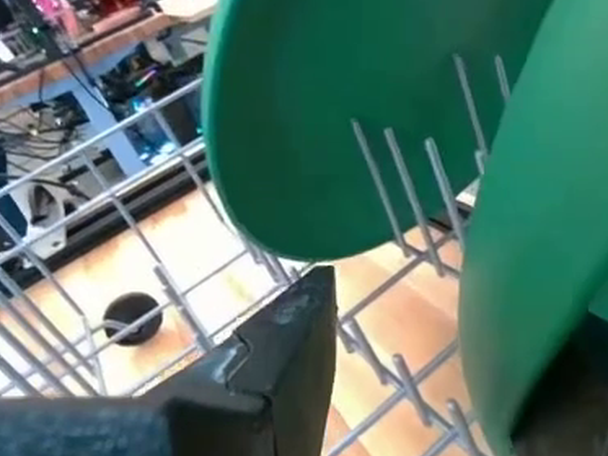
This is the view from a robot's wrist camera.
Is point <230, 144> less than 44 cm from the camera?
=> yes
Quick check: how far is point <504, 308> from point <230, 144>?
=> 14.9 cm
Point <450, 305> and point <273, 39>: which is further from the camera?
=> point <450, 305>
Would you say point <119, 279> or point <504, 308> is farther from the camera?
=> point <119, 279>
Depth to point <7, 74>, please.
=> 199.5 cm
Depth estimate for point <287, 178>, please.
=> 24.6 cm
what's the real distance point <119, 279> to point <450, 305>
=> 35.7 cm
